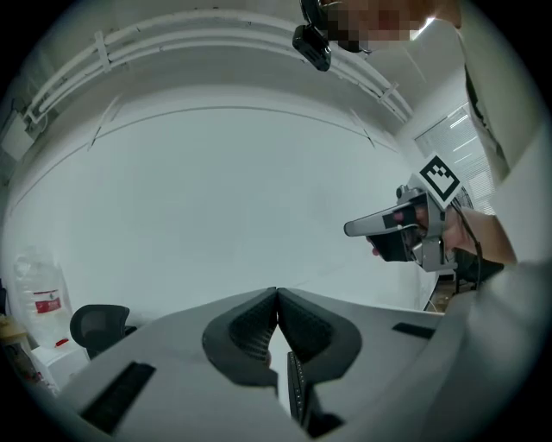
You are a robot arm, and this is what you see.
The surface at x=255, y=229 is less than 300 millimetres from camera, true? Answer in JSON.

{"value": false}

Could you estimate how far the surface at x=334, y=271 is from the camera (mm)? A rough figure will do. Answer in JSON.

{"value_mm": 575}

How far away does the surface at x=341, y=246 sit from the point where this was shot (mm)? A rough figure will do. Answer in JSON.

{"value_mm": 620}

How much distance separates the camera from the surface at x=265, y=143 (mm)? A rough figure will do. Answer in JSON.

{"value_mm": 619}

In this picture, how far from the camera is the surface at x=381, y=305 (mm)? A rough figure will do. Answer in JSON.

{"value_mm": 619}

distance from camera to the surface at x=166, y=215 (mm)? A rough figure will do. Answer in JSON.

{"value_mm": 424}

